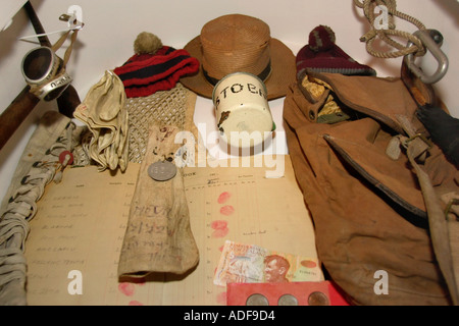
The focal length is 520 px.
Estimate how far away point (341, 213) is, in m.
0.846
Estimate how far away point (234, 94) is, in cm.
96.7
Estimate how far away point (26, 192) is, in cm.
94.6
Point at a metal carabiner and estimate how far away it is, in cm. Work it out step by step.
Location: (435, 50)
Edge pixels: (427, 30), (429, 83)
Apparent size = √((429 - 427)² + (83 - 30)²) = 53 px
Actual size ≈ 9.1 cm
Depth = focal length × actual size / apparent size = 520 × 9.1 / 53 = 89.3 cm
